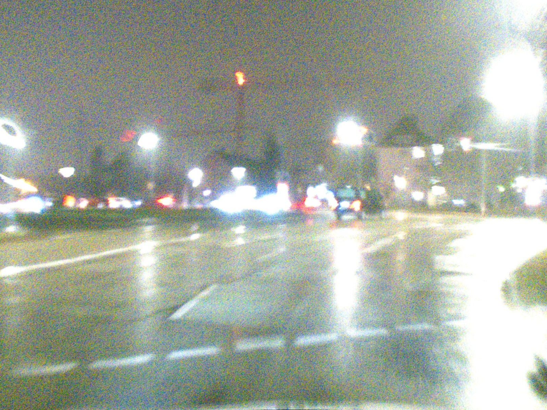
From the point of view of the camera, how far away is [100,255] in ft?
44.5

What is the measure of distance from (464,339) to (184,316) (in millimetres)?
3368

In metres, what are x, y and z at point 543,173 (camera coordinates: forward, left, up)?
(38.90, -19.30, 2.17)

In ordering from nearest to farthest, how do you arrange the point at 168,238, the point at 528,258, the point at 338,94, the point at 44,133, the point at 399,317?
the point at 399,317 → the point at 528,258 → the point at 168,238 → the point at 44,133 → the point at 338,94

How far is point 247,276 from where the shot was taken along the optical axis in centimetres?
1038

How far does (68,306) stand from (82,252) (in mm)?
7319

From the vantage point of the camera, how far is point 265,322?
680cm

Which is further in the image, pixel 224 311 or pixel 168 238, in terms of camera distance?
pixel 168 238

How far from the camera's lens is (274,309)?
24.5 feet

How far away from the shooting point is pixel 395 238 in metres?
18.6

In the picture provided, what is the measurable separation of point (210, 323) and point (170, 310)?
0.93m

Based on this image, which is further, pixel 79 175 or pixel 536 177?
pixel 536 177

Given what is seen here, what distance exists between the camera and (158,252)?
1433 centimetres

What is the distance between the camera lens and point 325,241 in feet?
57.4

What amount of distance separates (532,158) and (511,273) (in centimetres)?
3913

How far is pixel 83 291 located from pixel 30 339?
2559 mm

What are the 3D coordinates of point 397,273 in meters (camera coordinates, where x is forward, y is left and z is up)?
(10.73, -2.43, -1.29)

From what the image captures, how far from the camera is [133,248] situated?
585 inches

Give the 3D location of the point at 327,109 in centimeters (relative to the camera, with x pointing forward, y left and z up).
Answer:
(4561, -450, 758)

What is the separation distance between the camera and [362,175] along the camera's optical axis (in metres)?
45.8

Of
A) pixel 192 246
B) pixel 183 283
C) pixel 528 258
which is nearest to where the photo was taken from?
pixel 183 283

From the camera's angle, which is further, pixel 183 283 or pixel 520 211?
pixel 520 211

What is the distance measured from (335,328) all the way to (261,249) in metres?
8.92
